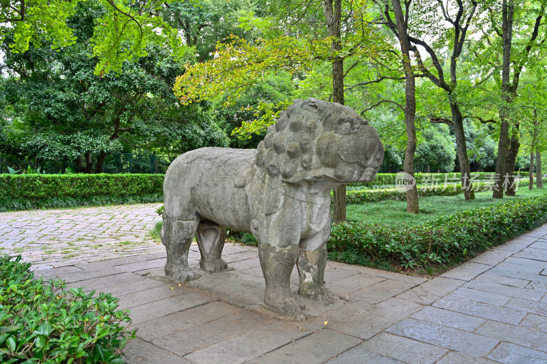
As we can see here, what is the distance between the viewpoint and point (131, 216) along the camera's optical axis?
33.8 ft

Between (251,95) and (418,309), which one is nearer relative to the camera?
(418,309)

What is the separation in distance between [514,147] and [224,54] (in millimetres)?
13259

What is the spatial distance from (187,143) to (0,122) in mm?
6253

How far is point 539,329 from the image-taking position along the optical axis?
297 cm

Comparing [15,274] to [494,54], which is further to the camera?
[494,54]

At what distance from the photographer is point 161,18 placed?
5.73 meters

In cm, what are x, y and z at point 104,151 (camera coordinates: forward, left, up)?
(1267, 555, 101)

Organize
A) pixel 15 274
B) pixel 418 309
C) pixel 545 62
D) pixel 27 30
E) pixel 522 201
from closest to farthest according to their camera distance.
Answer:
1. pixel 15 274
2. pixel 418 309
3. pixel 27 30
4. pixel 522 201
5. pixel 545 62

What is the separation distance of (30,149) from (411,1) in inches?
478

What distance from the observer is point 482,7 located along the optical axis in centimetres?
1230

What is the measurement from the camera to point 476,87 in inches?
449

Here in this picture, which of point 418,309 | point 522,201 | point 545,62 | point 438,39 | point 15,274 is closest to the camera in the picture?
point 15,274

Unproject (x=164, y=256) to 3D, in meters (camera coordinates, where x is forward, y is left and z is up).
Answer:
(5.41, 1.53, -1.05)

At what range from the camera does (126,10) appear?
234 inches

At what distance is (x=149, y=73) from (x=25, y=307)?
42.0ft

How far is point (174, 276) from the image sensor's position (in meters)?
4.08

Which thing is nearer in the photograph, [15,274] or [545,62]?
[15,274]

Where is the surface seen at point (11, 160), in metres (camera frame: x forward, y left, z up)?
(14.17, 9.65, 0.78)

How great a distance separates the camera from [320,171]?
2865 mm

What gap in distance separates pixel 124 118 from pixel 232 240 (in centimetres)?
859

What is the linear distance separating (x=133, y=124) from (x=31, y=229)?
6.19 metres

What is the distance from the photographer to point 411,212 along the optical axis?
9.64 m
